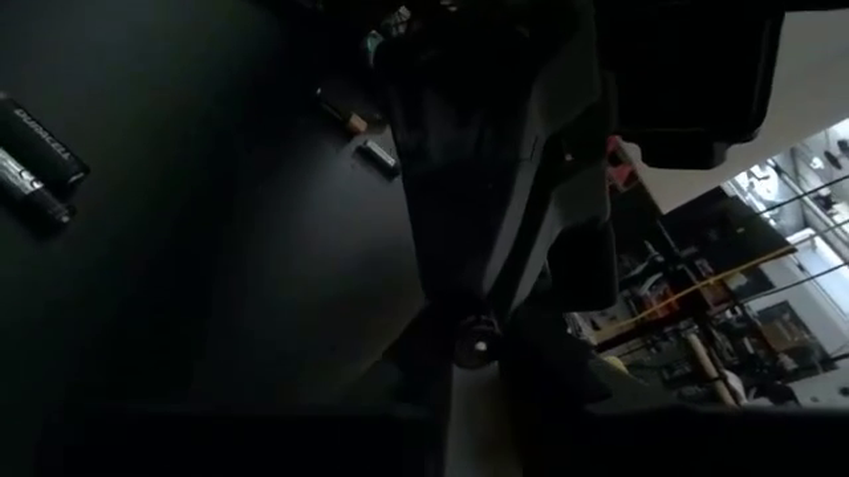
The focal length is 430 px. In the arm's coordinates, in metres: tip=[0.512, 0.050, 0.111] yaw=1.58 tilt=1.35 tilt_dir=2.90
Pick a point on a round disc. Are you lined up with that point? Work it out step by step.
Round disc: pixel (474, 341)
Where the gripper would land if lowered straight down: (471, 314)
Error right in the picture ≈ -0.011 m
Error up in the picture ≈ -0.018 m
Picture right, in the arm's axes = (cos(yaw), sin(yaw)) = (cos(1.58), sin(1.58)) = (-0.009, 1.000)
Picture up, in the arm's axes = (-sin(yaw), cos(yaw)) = (-1.000, -0.009)
Move = error right * picture right + error up * picture up = -0.011 * (-0.009, 1.000) + (-0.018) * (-1.000, -0.009) = (0.018, -0.011) m
Target = tip + move = (0.512, 0.050) + (0.018, -0.011) = (0.530, 0.039) m
Length of the move = sqrt(0.018^2 + (-0.011)^2) = 0.021 m
Lined up (within 0.02 m)? 0.021 >= 0.02, so no
